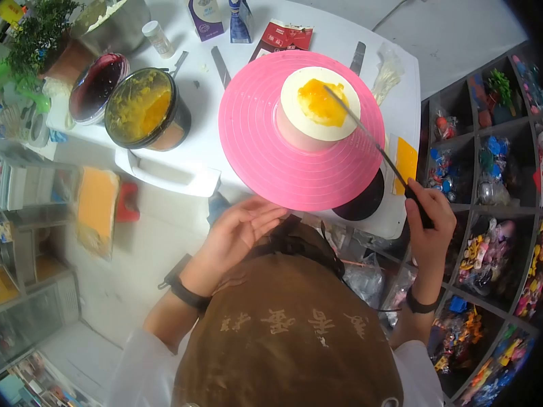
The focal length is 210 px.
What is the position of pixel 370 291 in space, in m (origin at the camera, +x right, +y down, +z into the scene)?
(0.521, 0.454, 0.923)

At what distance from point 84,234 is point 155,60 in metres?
1.29

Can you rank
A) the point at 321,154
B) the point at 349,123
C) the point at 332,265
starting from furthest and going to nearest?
1. the point at 332,265
2. the point at 321,154
3. the point at 349,123

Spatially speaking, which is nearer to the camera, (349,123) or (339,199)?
(349,123)

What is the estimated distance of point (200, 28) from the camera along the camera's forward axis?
380mm

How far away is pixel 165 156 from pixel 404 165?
61.8 centimetres

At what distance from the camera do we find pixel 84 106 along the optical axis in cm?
35.2

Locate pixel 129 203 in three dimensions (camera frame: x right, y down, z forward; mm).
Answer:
(-1012, 6, 1244)

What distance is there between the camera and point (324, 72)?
24.7 cm

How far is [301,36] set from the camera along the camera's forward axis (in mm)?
416

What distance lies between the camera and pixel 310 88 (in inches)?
9.73

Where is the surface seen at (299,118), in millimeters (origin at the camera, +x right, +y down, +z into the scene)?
(37, -107, 248)

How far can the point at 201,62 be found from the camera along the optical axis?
17.02 inches

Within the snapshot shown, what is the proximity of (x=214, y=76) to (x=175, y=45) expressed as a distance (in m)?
0.19

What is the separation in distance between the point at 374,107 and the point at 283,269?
0.33 meters

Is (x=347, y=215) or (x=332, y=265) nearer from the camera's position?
(x=332, y=265)

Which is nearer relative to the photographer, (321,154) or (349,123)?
(349,123)

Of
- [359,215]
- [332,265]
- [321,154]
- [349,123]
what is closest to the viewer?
[349,123]

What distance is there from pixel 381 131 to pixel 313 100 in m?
0.17

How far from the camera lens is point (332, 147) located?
0.33m

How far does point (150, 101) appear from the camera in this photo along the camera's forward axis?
297 millimetres

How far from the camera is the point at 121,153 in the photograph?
1.419ft

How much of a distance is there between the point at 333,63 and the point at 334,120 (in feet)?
0.59
